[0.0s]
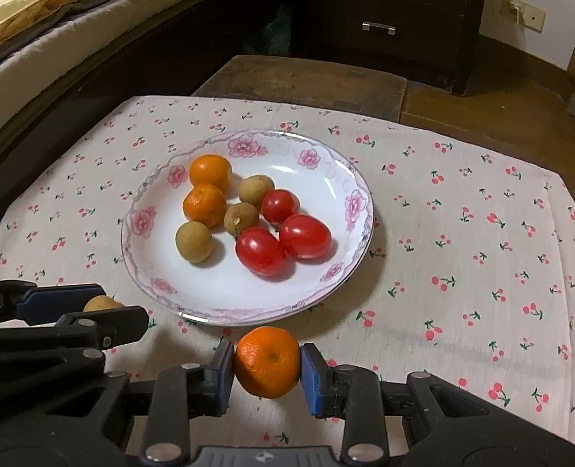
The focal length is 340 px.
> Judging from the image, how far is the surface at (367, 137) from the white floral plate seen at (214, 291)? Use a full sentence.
distance from the surface at (367, 137) to the white floral plate seen at (214, 291) is roughly 21.6cm
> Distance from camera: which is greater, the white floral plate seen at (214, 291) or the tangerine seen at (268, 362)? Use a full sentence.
Between the white floral plate seen at (214, 291) and the tangerine seen at (268, 362), the more distant from the lens is the white floral plate.
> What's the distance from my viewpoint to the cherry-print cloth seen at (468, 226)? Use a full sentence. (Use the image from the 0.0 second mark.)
In camera coordinates, the cherry-print cloth seen at (468, 226) has a depth of 26.5cm.
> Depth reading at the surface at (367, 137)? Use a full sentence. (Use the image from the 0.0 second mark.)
In camera coordinates, the surface at (367, 137) has a depth of 33.4cm.
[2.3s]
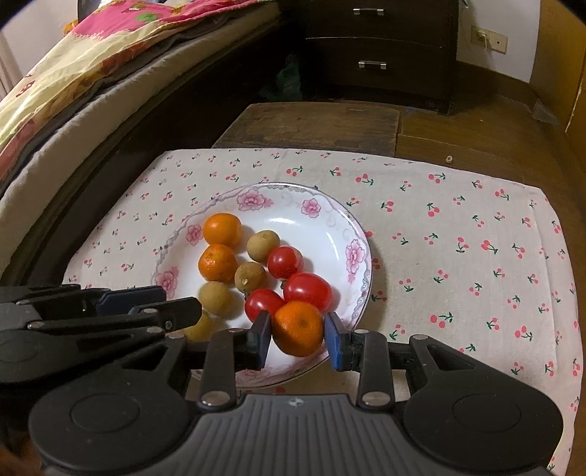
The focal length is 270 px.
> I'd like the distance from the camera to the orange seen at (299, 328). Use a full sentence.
The distance from the camera to the orange seen at (299, 328) is 13.4cm.
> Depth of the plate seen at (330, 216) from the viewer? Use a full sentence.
The estimated depth of the plate seen at (330, 216) from the camera is 23.3cm.
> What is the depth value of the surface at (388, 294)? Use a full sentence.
Measured from the camera, the surface at (388, 294) is 21.1cm away.
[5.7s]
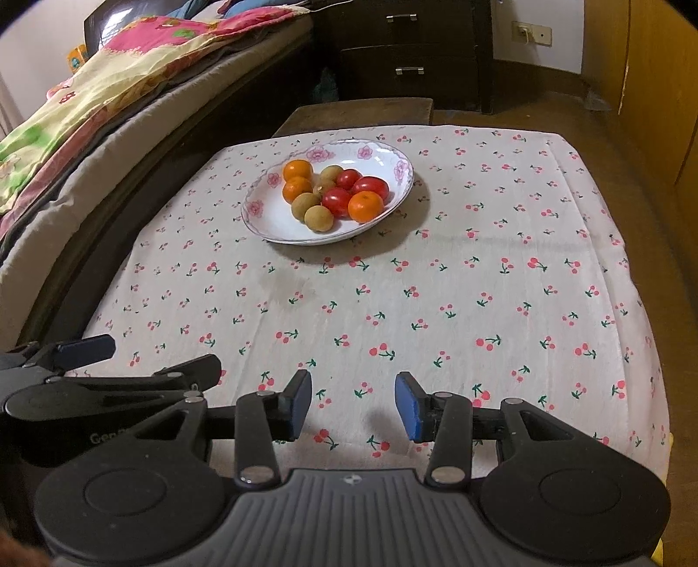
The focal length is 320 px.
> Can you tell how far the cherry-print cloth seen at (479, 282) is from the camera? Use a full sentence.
The photo places the cherry-print cloth seen at (479, 282) at a depth of 25.7cm.
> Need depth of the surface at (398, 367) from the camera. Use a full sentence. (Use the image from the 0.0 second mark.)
The camera is separated from the surface at (398, 367) by 20.0cm.
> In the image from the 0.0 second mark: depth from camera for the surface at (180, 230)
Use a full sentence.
Measured from the camera, the surface at (180, 230) is 24.0cm away.
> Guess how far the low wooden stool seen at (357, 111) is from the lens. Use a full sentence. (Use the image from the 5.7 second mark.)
Along the camera's viewing axis, the low wooden stool seen at (357, 111) is 51.2cm out.
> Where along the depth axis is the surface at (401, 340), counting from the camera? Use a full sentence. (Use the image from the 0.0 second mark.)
The distance from the camera to the surface at (401, 340) is 21.0cm.
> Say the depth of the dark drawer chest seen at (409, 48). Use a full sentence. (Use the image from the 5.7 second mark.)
The dark drawer chest seen at (409, 48) appears at a camera distance of 78.8cm.
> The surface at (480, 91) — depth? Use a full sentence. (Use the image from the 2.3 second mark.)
The camera sees the surface at (480, 91) at a depth of 85.0cm.
